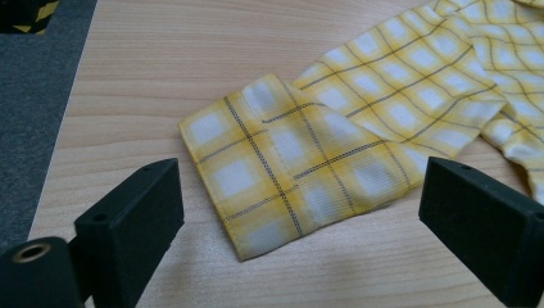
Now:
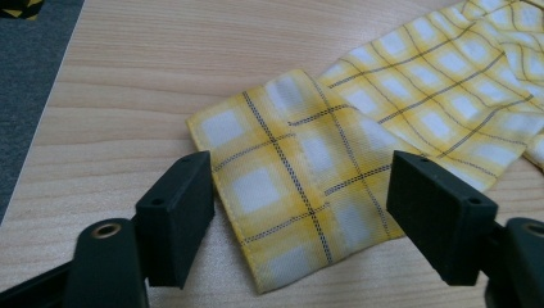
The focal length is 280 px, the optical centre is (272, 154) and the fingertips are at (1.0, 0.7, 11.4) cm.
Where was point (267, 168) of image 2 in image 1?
[244, 160]
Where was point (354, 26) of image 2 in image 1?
[332, 29]
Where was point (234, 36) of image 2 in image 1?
[220, 46]
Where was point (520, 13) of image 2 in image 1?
[493, 6]
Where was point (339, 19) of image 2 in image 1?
[318, 24]
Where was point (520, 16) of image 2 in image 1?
[493, 9]
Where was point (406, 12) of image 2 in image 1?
[382, 12]
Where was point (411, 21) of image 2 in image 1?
[384, 21]
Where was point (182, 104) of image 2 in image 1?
[177, 108]
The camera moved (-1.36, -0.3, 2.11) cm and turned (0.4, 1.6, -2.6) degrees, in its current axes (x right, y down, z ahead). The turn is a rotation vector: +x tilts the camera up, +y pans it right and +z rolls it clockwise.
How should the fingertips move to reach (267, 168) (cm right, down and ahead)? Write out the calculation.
Match in image 1: (244, 160)
Lens distortion: small
Without the rotation = (244, 160) rotated by (-0.4, -1.6, 2.6) degrees = (236, 161)
Shift in x = 236 - 267 = -31 px
Pixels from centre = 236 - 272 = -36 px
Depth = (focal length * move right - pixels from centre * move ahead) / shift = (280 * (-1.36) - (-36) * 2.11) / (-31) = (-380.8 - (-75.96)) / (-31) = -304.84 / (-31) = 9.8 cm
Right of the camera = (x - centre x) * depth / focal length = (267 - 272) * 9.8 / 280 = -0.2 cm
Down from the camera = (y - centre y) * depth / focal length = (168 - 154) * 9.8 / 280 = 0.5 cm
From the fingertips = (right, down, depth) - fingertips = (-0.2, 0.5, 9.8) - (1.0, 0.7, 11.4) = (-1.2, -0.2, -1.6) cm
Between the fingers? yes
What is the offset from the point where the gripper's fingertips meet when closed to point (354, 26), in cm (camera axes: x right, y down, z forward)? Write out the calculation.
Match in image 1: (332, 29)
Lens distortion: small
Without the rotation = (332, 29) rotated by (-0.4, -1.6, 2.6) degrees = (329, 35)
Shift in x = 329 - 354 = -25 px
Pixels from centre = 329 - 272 = 57 px
Depth = (focal length * move right - pixels from centre * move ahead) / shift = (280 * (-1.36) - 57 * 2.11) / (-25) = (-380.8 - 120.27) / (-25) = -501.07 / (-25) = 20.0 cm
Right of the camera = (x - centre x) * depth / focal length = (354 - 272) * 20.0 / 280 = 5.9 cm
Down from the camera = (y - centre y) * depth / focal length = (26 - 154) * 20.0 / 280 = -9.1 cm
From the fingertips = (right, down, depth) - fingertips = (5.9, -9.1, 20.0) - (1.0, 0.7, 11.4) = (4.9, -9.8, 8.6) cm
Between the fingers? no
